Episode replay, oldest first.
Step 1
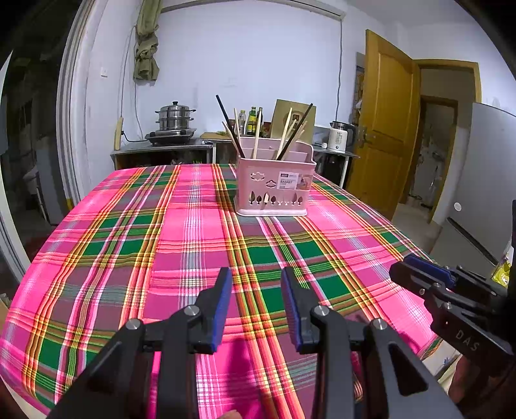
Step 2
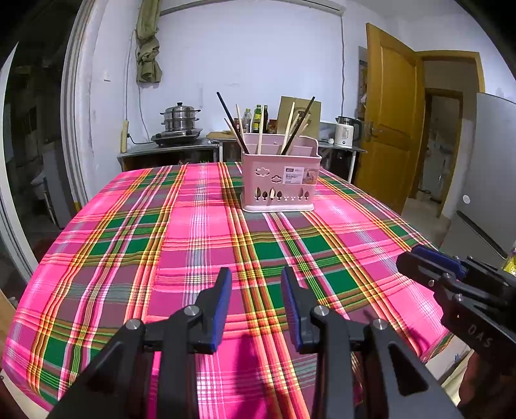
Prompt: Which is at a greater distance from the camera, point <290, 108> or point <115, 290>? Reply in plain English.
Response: point <290, 108>

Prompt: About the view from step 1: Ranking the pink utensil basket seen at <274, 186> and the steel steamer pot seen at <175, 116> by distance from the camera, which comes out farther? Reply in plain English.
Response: The steel steamer pot sits farther back.

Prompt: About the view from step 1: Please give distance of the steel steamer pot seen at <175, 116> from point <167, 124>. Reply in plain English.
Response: My estimate is 8 centimeters.

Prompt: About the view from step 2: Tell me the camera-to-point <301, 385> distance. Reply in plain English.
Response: It's roughly 12 centimeters from the lens.

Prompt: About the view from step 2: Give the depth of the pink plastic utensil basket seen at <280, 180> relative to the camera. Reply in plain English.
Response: Its depth is about 36 centimeters.

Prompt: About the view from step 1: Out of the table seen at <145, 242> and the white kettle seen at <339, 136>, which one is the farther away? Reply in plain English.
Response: The white kettle is more distant.

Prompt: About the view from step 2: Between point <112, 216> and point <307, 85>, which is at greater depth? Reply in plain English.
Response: I think point <307, 85>.

